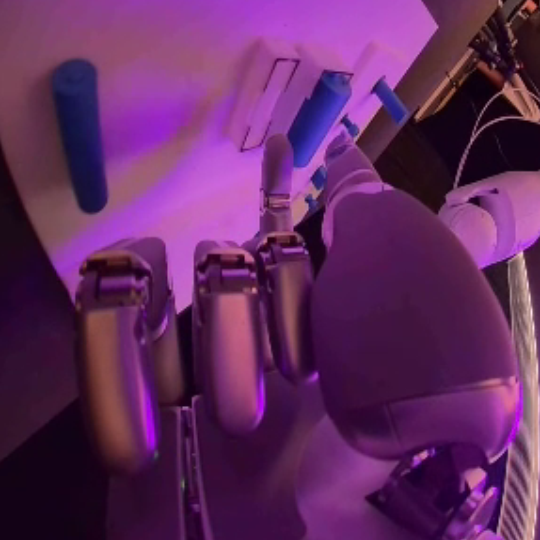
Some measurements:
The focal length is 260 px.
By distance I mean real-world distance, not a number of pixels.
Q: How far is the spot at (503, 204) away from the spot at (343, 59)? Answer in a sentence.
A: distance from the spot at (503, 204) to the spot at (343, 59) is roughly 30.1 centimeters
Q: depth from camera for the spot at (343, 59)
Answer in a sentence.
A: The depth at the spot at (343, 59) is 14.6 centimeters.
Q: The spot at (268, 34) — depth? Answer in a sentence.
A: Looking through the camera, the spot at (268, 34) is about 9.7 centimeters away.
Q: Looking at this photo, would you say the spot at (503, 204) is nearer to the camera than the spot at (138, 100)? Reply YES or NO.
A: NO.
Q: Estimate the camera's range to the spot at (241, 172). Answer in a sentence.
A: The spot at (241, 172) is at a depth of 18.3 centimeters.
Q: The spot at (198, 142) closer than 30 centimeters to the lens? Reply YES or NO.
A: YES.
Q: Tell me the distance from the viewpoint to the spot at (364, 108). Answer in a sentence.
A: Relative to the camera, the spot at (364, 108) sits at a depth of 23.8 centimeters.
